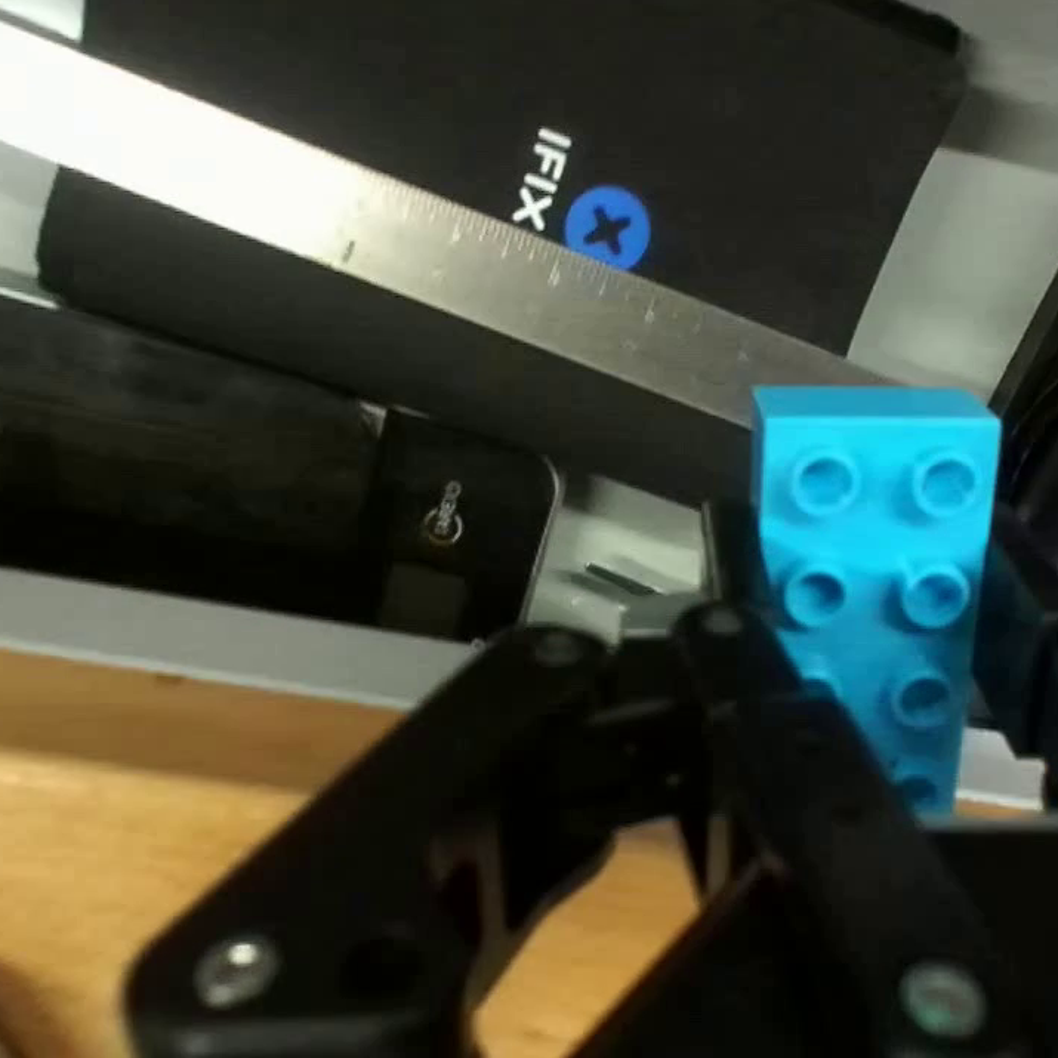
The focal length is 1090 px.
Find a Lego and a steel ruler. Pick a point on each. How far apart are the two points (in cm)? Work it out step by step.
Lego: pixel (873, 456), depth ≈ 14.9 cm
Steel ruler: pixel (597, 320), depth ≈ 28.5 cm
Gap in the image plane ≈ 6.5 cm
Depth gap = 28.5 - 14.9 = 13.6 cm
Straight-line distance = √(gap in the image plane² + depth gap²) = √(6.5² + 13.6²) = 15.1 cm
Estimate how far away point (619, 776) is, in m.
0.118
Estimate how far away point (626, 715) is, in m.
0.117
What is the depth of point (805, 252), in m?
0.288
